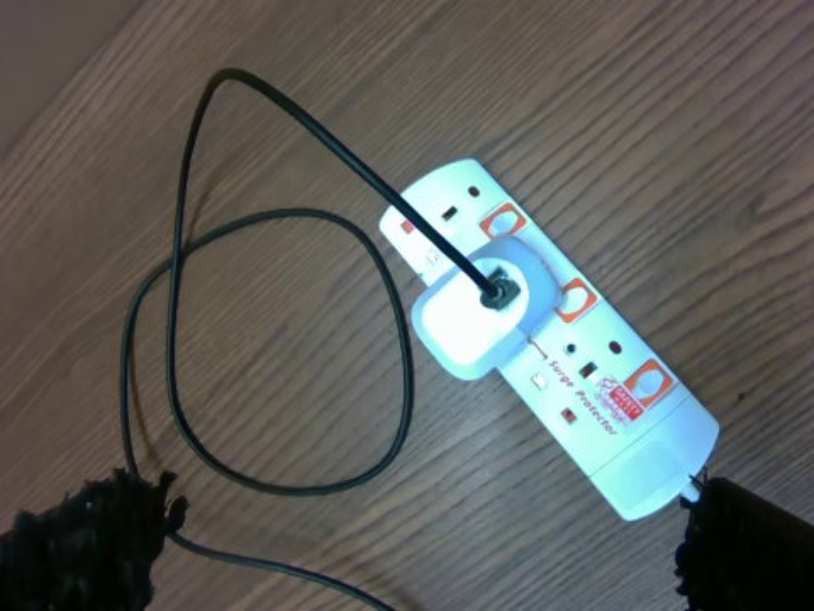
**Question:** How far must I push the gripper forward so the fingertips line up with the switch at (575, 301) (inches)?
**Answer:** 7.2 in ahead.

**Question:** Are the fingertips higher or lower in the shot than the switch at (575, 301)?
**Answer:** In the shot, the fingertips appear lower than the switch at (575, 301).

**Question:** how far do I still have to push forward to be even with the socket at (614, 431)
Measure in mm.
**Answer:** 146 mm in the pointing direction.

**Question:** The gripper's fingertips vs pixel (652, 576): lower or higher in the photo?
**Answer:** The gripper's fingertips are higher in the photo.

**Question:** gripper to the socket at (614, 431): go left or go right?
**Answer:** I'm going with right.

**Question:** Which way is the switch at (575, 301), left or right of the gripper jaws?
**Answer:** Right!

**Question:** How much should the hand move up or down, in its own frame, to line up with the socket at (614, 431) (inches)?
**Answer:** The gripper should go 3.8 in down.

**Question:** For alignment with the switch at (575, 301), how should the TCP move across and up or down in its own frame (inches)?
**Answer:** You'd move 2.9 in right and 1.7 in down.

